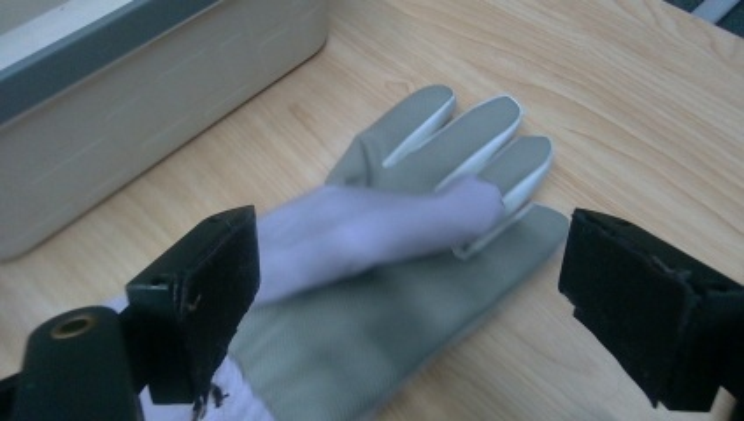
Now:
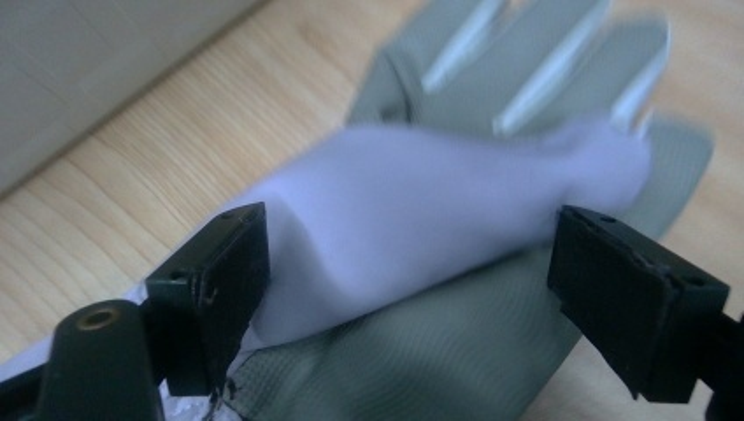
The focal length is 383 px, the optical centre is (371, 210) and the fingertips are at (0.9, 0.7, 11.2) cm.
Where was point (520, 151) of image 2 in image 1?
[432, 199]
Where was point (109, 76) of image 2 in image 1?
[160, 138]
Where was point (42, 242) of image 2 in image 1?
[105, 247]
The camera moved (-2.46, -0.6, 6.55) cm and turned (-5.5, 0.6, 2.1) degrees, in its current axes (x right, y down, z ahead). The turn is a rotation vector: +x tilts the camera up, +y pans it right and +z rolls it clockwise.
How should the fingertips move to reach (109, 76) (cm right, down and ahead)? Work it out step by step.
In image 1: (160, 138)
Lens distortion: small
Corrected for the turn = (160, 138) rotated by (5.5, -0.6, -2.1) degrees = (147, 107)
Shift in x = 147 - 109 = 38 px
Pixels from centre = 147 - 371 = -224 px
Depth = (focal length * move right - pixels from centre * move ahead) / shift = (383 * (-2.46) - (-224) * 6.55) / 38 = (-942.18 - (-1467.2)) / 38 = 525.02 / 38 = 13.8 cm
Right of the camera = (x - centre x) * depth / focal length = (109 - 371) * 13.8 / 383 = -9.4 cm
Down from the camera = (y - centre y) * depth / focal length = (76 - 210) * 13.8 / 383 = -4.8 cm
From the fingertips = (right, down, depth) - fingertips = (-9.4, -4.8, 13.8) - (0.9, 0.7, 11.2) = (-10.3, -5.5, 2.6) cm
Between the fingers? no
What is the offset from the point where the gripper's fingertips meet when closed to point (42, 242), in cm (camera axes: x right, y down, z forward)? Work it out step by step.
In image 1: (105, 247)
Lens distortion: small
Corrected for the turn = (105, 247) rotated by (5.5, -0.6, -2.1) degrees = (101, 220)
Shift in x = 101 - 42 = 59 px
Pixels from centre = 101 - 371 = -270 px
Depth = (focal length * move right - pixels from centre * move ahead) / shift = (383 * (-2.46) - (-270) * 6.55) / 59 = (-942.18 - (-1768.5)) / 59 = 826.32 / 59 = 14.0 cm
Right of the camera = (x - centre x) * depth / focal length = (42 - 371) * 14.0 / 383 = -12.0 cm
Down from the camera = (y - centre y) * depth / focal length = (242 - 210) * 14.0 / 383 = 1.2 cm
From the fingertips = (right, down, depth) - fingertips = (-12.0, 1.2, 14.0) - (0.9, 0.7, 11.2) = (-12.9, 0.5, 2.8) cm
Between the fingers? no
